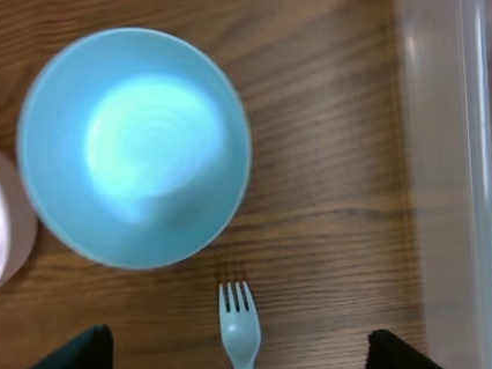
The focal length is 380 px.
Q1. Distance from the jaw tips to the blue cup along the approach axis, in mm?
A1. 158

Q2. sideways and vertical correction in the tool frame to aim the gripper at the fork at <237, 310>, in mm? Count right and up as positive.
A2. (-3, -92)

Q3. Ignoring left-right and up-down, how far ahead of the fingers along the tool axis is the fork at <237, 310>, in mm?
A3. 117

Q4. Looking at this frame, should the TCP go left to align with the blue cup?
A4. Yes.

